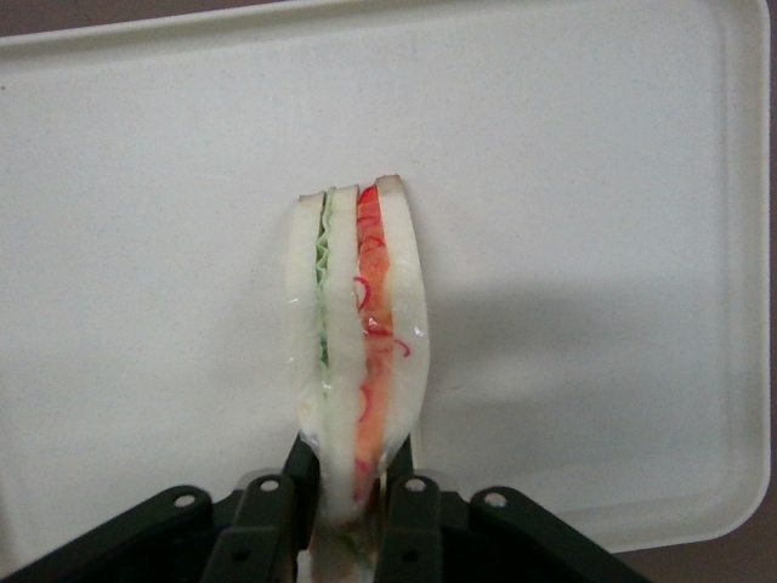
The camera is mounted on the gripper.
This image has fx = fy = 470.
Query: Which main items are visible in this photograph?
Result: A wrapped sandwich, a white tray and a black gripper
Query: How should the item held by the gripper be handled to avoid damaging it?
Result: Grip it gently, without squeezing
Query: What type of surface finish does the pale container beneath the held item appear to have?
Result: Smooth and finely speckled
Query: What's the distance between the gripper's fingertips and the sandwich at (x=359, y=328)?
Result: ~45 millimetres
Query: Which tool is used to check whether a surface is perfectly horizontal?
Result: A spirit level
